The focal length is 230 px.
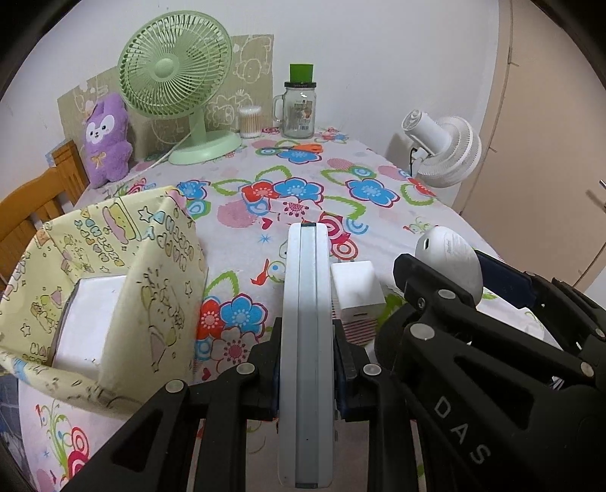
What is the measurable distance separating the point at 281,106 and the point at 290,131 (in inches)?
5.62

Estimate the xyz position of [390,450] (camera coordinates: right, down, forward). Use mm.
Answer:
(21, 45, 40)

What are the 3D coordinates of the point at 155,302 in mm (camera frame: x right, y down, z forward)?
(-81, 20, 106)

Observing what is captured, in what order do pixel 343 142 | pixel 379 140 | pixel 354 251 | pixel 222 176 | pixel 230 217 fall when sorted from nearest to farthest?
pixel 354 251, pixel 230 217, pixel 222 176, pixel 343 142, pixel 379 140

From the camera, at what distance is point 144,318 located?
93mm

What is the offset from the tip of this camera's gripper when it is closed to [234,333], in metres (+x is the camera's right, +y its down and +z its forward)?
(-0.058, 0.022, 0.047)

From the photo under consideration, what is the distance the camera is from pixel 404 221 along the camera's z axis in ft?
0.94

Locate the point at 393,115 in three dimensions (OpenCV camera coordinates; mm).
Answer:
(314, -528, 661)

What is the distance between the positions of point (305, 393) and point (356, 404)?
0.02 m

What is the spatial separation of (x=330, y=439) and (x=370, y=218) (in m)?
0.26

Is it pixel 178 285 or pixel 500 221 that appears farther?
pixel 500 221

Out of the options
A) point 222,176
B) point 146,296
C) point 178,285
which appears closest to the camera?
point 146,296

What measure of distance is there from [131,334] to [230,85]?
60.9 centimetres

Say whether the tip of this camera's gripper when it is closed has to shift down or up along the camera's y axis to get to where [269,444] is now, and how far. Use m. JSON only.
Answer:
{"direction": "down", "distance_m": 0.088}

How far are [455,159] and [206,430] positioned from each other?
2.612 ft

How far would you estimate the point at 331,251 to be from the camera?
24.3cm

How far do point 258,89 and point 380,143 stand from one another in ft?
1.56

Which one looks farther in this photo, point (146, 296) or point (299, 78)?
point (299, 78)

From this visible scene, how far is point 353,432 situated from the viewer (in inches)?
5.08

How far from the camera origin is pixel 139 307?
0.09 m

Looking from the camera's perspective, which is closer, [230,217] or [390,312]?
[390,312]

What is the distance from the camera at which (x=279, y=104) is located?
52.1cm

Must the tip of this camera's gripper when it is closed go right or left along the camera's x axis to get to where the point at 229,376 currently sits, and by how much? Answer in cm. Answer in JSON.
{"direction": "left", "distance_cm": 2.5}

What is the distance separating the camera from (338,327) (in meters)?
0.10

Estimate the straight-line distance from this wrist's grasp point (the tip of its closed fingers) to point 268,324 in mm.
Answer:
64

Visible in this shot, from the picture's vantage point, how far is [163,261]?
120mm

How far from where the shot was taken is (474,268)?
10.1cm
